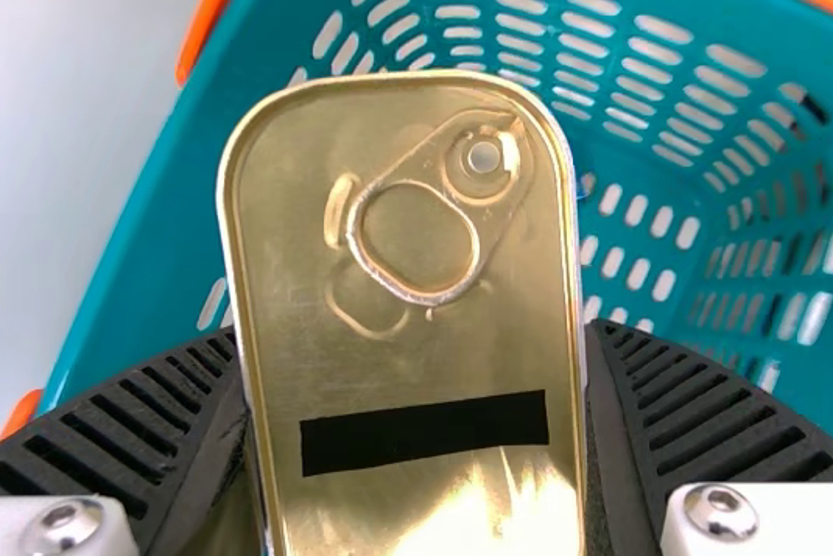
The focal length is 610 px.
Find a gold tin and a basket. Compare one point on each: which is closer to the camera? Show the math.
Gold tin: at (396, 207), depth ~ 10.0 cm
Basket: at (762, 117), depth ~ 28.5 cm
Comparison: 10.0 < 28.5
Answer: gold tin
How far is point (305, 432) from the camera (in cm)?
10.0
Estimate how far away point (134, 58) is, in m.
0.30
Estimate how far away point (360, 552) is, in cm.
10.2
